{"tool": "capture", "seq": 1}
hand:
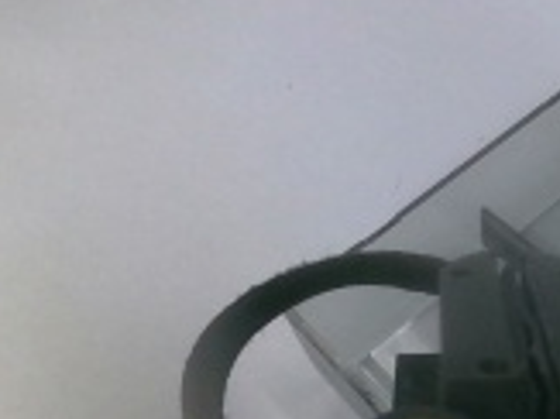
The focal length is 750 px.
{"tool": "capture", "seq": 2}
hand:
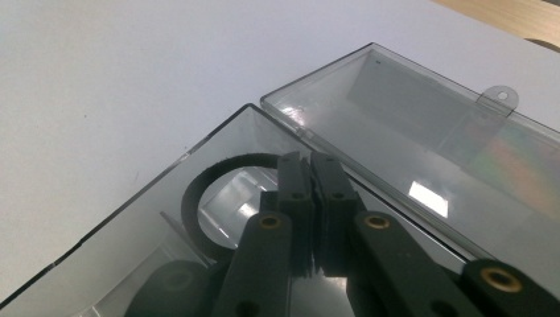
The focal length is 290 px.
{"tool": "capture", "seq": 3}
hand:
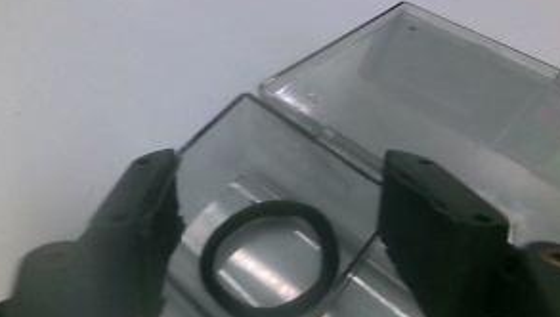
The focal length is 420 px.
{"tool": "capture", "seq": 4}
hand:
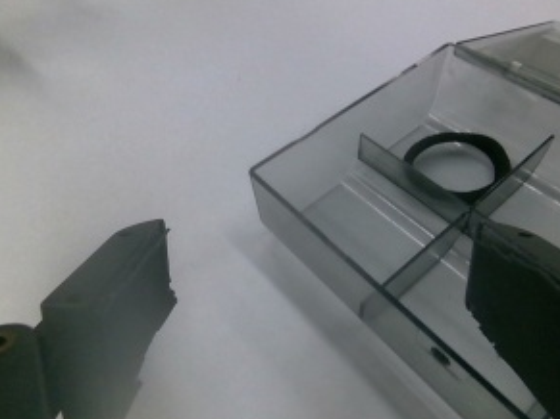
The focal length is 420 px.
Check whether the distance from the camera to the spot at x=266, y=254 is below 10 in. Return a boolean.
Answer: true
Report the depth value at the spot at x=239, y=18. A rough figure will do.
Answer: about 12 in
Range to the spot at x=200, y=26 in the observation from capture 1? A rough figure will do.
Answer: about 13 in
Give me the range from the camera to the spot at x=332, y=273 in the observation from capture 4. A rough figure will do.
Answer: about 6 in
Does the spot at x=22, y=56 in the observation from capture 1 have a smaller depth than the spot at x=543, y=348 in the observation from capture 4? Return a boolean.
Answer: false
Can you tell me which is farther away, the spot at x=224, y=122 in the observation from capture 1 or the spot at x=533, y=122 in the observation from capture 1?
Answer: the spot at x=224, y=122 in the observation from capture 1
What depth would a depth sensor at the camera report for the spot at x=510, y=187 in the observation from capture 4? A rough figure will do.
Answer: about 7 in
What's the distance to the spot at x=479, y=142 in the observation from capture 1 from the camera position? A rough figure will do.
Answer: about 9 in
